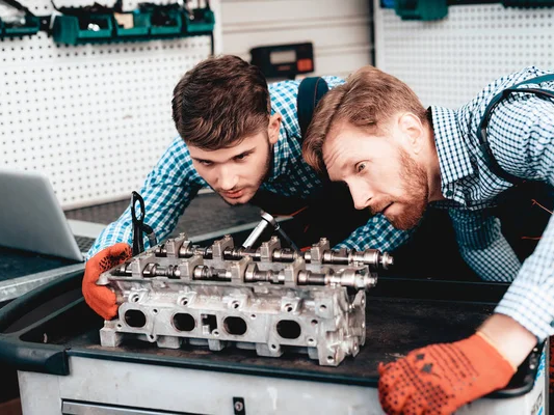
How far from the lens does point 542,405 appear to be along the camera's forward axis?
1.27m

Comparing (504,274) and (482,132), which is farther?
(504,274)

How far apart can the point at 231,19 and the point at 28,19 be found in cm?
92

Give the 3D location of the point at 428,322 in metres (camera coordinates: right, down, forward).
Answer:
(0.28, 0.21, 1.42)

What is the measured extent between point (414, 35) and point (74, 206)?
5.07 ft

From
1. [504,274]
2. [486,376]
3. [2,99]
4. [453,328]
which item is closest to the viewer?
[486,376]

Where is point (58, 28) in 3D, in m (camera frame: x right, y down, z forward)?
(-0.69, -0.57, 2.45)

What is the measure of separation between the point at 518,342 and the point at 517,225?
2.89ft

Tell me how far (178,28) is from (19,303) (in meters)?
1.37

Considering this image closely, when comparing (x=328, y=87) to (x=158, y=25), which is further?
(x=158, y=25)

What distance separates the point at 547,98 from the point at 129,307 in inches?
32.4

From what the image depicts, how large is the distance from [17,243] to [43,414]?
0.81 m

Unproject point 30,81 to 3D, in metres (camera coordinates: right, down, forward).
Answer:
(-0.78, -0.40, 2.46)

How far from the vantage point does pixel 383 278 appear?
61.5 inches

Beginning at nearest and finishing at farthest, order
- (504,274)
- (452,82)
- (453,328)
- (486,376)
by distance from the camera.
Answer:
(486,376) < (453,328) < (504,274) < (452,82)

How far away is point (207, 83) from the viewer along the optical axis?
1.67m

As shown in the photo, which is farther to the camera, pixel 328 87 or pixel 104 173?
pixel 104 173

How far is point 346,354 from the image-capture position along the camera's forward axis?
4.11 feet

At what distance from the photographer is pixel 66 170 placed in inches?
101

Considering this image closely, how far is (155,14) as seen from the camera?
2.57 meters

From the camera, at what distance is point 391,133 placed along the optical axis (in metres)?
1.55

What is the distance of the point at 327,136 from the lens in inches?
61.4

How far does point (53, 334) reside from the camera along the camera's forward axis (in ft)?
4.81
